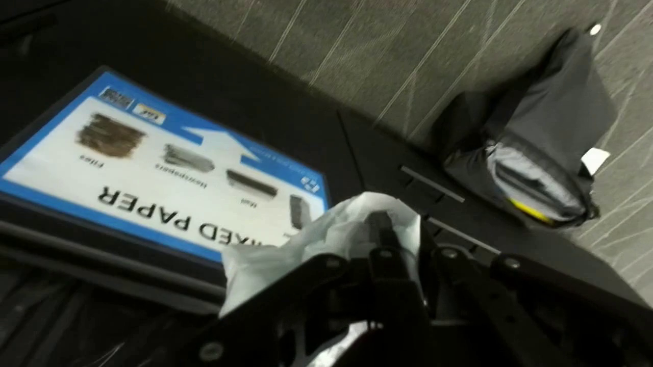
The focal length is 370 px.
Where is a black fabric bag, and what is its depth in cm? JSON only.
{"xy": [513, 139], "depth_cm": 83.7}
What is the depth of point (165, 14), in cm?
66.9
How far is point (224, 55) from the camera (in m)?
0.680
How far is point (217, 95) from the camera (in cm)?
52.9
